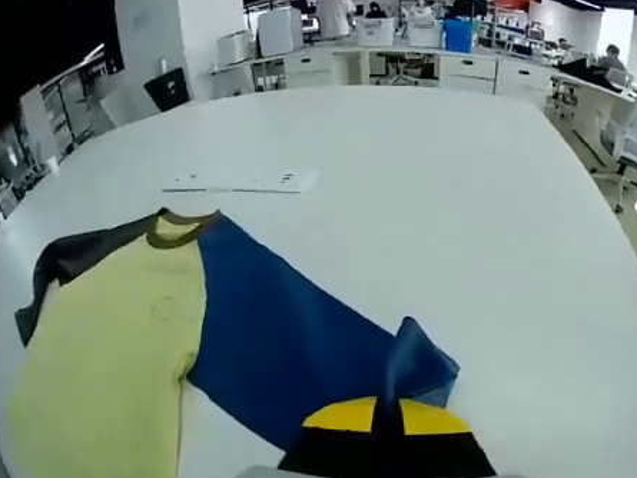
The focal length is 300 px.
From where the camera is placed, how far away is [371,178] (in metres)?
0.405

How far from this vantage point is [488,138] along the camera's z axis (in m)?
0.473

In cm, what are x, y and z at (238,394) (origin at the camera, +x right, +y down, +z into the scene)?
(-6.7, 11.6, 20.4)

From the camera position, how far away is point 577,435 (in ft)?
0.387

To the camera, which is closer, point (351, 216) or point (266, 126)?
point (351, 216)

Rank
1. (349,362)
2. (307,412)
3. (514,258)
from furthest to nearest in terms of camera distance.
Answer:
(514,258) > (349,362) > (307,412)

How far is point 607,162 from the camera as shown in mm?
1576

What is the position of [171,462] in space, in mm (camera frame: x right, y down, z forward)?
(-126, 163, 164)

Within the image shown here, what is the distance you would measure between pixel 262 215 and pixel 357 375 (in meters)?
0.238

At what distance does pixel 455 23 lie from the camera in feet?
5.043

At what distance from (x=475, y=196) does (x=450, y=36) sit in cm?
198.6

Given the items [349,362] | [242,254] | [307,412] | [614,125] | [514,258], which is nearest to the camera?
[307,412]

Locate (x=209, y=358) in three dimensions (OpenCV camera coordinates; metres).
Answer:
(-0.096, 0.097, 0.229)

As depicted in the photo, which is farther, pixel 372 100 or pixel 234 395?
pixel 372 100

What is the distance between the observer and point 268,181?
17.44 inches

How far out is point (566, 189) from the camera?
330 millimetres

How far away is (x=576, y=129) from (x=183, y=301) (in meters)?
3.643

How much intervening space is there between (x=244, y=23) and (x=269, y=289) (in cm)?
329.4

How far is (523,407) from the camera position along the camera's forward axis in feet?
0.498

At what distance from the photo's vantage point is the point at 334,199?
37.6 cm

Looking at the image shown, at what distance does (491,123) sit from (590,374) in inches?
21.35

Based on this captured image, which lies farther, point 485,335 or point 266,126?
point 266,126

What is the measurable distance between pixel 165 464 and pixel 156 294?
18.3 cm
